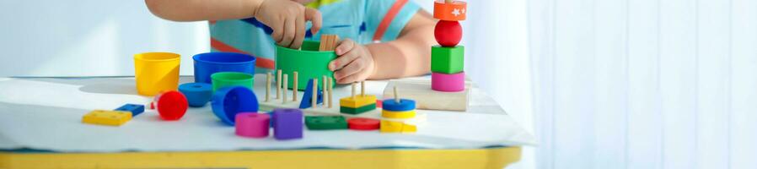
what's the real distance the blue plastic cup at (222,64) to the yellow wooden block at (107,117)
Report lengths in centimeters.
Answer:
23.4
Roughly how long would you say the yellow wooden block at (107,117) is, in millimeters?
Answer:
54
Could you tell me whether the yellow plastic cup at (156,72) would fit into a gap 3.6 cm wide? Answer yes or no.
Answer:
no
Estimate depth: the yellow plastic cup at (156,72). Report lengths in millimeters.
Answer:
1694
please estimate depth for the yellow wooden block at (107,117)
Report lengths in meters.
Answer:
1.508
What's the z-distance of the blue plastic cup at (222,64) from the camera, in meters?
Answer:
1.710
